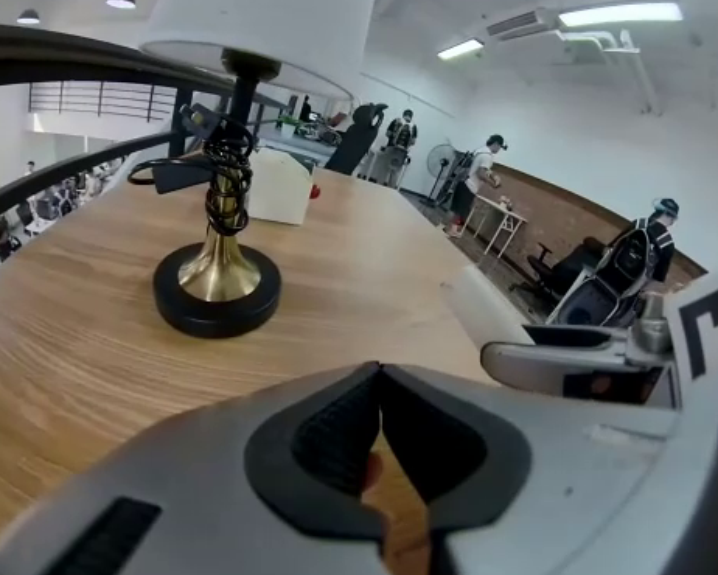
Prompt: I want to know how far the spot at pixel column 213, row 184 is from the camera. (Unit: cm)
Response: Approx. 16.4 cm

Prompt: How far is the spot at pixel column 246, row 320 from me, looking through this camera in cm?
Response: Approx. 20.8 cm

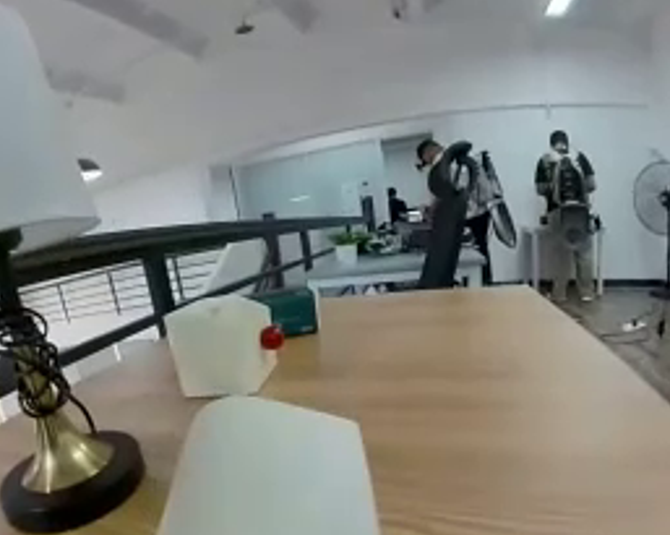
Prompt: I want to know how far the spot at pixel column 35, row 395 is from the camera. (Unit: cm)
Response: Approx. 23.6 cm

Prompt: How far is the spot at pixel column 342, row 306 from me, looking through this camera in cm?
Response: Approx. 92.0 cm

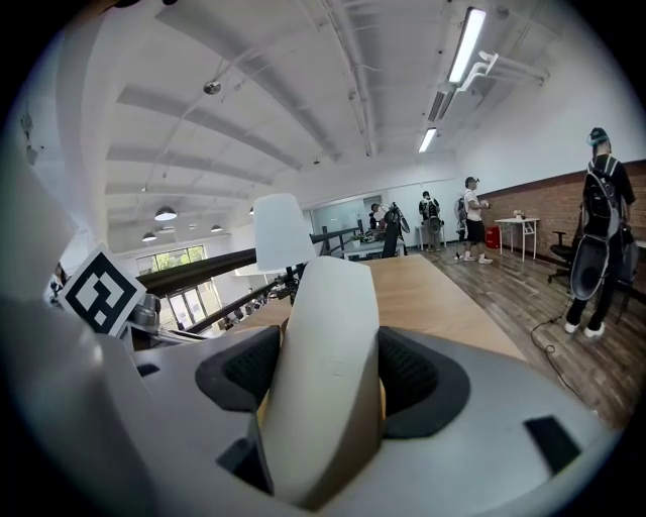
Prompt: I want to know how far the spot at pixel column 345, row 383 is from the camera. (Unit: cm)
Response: Approx. 6.5 cm

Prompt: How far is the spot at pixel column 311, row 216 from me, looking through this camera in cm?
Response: Approx. 602.3 cm

